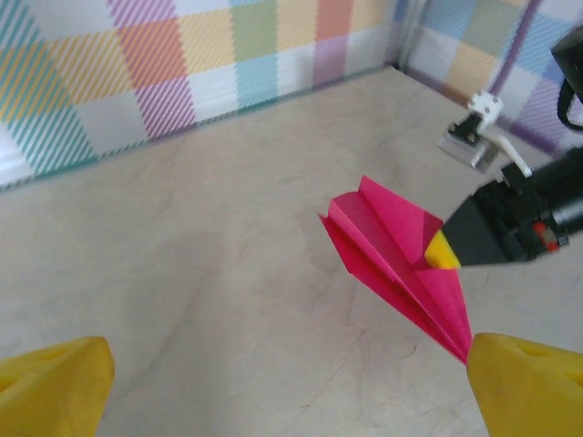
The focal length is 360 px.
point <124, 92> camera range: 536 millimetres
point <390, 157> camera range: 583 millimetres
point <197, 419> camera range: 317 millimetres
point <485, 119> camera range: 279 millimetres
